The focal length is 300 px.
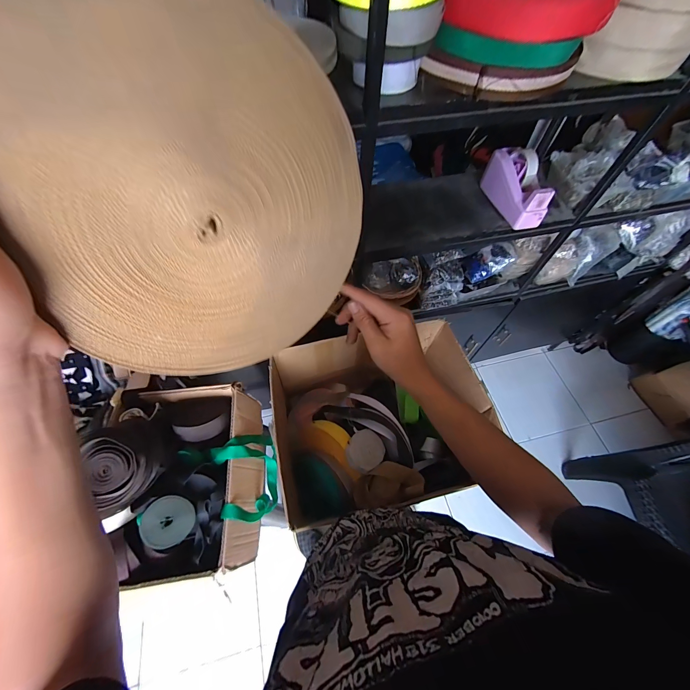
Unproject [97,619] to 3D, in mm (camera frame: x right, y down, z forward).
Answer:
(-184, 204, 220)

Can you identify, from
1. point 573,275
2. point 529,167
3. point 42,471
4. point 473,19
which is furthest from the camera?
point 573,275

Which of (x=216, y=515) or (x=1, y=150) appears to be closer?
(x=1, y=150)

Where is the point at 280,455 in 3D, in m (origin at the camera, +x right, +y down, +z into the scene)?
(-0.123, 0.209, 0.562)

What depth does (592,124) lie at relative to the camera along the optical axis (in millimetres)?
1264

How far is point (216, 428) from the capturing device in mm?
697

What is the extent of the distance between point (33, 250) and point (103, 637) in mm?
280

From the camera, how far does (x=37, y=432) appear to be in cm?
17.4

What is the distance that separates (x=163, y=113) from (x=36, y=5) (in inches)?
1.96

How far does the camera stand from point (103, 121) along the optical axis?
14.9 cm

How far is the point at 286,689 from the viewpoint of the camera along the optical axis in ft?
0.657

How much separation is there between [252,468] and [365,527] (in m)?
0.375

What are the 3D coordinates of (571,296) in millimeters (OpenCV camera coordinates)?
(1040, -222, 1365)

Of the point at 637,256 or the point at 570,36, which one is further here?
the point at 637,256

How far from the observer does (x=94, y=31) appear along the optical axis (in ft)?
0.433

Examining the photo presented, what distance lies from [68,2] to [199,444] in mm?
706

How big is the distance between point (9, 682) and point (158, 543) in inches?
16.02

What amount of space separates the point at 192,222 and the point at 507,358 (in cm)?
177.1

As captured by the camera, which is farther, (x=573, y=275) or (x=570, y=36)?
(x=573, y=275)

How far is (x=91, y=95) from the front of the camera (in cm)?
14.3

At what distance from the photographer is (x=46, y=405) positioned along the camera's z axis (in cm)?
17.7

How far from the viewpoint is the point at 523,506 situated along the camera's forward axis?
1.133ft

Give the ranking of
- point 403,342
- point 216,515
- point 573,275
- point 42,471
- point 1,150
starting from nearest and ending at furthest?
1. point 1,150
2. point 42,471
3. point 403,342
4. point 216,515
5. point 573,275
